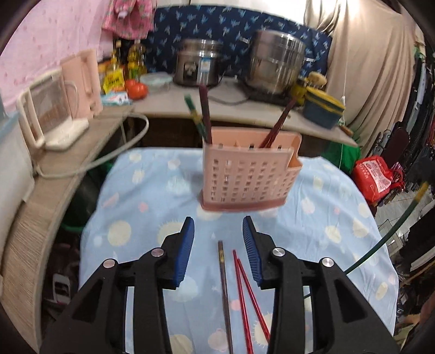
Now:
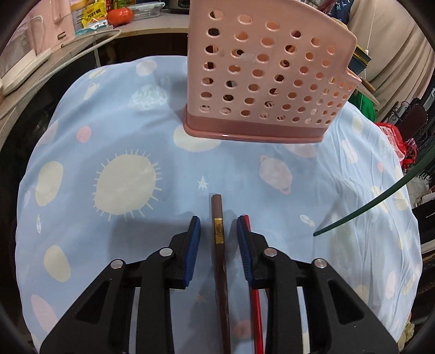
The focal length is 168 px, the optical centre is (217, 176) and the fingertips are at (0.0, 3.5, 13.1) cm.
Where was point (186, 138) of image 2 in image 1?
[203, 213]
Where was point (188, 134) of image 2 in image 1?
[204, 210]
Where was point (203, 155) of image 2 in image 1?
[213, 222]
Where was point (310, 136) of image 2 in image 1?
[274, 203]
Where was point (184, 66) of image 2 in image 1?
[198, 164]
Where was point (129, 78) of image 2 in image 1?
[164, 171]
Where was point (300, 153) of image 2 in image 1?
[265, 215]
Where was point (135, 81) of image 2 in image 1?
[168, 173]
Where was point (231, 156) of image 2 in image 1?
[228, 221]
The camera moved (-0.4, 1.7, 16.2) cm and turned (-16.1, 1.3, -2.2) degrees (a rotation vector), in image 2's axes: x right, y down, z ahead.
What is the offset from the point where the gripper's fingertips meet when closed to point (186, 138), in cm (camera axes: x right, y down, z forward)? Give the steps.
In image 1: (203, 213)
Lens distortion: too large to triangulate
Depth: about 16.4 cm
Right of the camera: about -3.1 cm
Down from the camera: about -3.9 cm
From the fingertips = (right, down, depth) - fingertips = (-3.1, -3.9, 16.4) - (0.0, 3.5, 13.1) = (-3.1, -7.4, 3.3) cm
Would the fingertips close on that exact spot? no
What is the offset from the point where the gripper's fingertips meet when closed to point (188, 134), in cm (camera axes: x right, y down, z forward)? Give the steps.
In image 1: (204, 210)
Lens distortion: too large to triangulate
Depth: about 16.7 cm
Right of the camera: about -3.1 cm
Down from the camera: about -4.3 cm
From the fingertips = (right, down, depth) - fingertips = (-3.1, -4.3, 16.7) - (0.0, 3.5, 13.1) = (-3.1, -7.8, 3.6) cm
Would the fingertips close on that exact spot? no
